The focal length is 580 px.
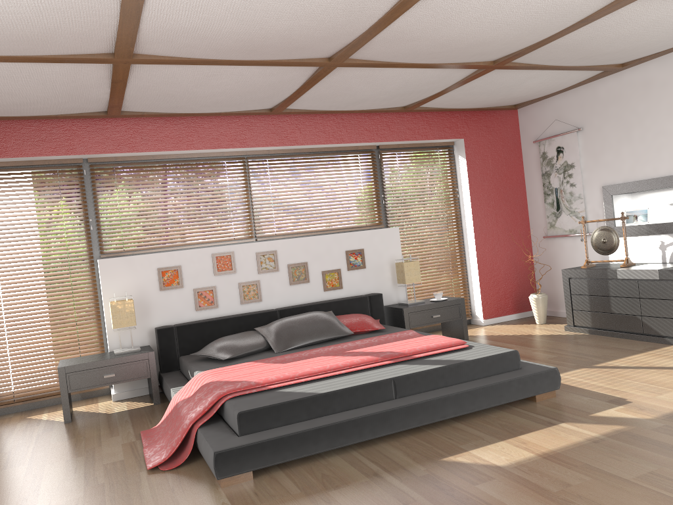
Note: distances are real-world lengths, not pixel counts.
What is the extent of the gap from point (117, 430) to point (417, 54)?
3.32 m

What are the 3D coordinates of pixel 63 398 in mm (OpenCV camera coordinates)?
(-2046, 1096, 4367)

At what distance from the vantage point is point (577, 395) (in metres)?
3.65

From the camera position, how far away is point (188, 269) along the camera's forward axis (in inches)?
204

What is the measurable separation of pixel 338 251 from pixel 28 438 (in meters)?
3.05

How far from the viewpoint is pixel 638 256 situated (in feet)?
18.1

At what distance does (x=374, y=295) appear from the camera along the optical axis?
5695mm

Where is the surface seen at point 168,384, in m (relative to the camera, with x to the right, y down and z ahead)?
(-1.28, 1.01, 4.43)

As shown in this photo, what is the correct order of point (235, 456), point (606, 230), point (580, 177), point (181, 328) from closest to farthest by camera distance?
point (235, 456) < point (181, 328) < point (606, 230) < point (580, 177)

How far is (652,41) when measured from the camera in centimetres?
427

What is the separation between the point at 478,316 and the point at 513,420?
3339 mm

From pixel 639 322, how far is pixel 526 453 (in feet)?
8.85

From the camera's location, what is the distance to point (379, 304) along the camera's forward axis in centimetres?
571

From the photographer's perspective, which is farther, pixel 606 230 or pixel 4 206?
pixel 606 230

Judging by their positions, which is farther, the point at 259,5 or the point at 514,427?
the point at 514,427

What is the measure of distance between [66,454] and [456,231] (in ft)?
14.9

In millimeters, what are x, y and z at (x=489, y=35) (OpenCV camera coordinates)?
(971, -1377, 3705)

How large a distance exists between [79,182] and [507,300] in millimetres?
4640

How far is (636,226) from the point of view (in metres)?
5.49

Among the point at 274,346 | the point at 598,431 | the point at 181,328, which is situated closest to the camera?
the point at 598,431

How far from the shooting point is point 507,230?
6704 mm

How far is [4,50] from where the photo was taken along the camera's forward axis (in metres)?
3.14

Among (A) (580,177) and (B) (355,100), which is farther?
(A) (580,177)
